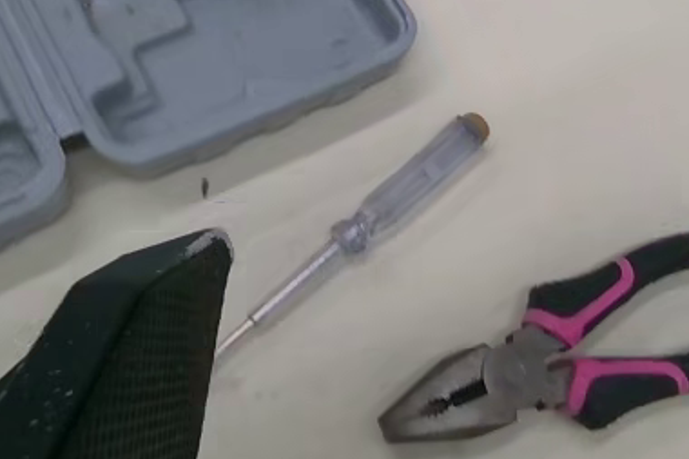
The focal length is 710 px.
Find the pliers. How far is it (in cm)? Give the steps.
Pixel: (475, 392)
Endpoints: (552, 283), (606, 426)
Size in the image = √((606 − 552)² + (426 − 283)²) = 153 px
Actual size ≈ 4.8 cm
Distance from the camera = focal length × actual size / size in the image = 710 × 4.8 / 153 = 22.3 cm
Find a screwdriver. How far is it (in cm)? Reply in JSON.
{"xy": [430, 167], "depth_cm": 25.2}
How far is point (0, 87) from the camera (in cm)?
22.0
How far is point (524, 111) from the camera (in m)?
0.278
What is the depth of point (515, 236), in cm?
25.7
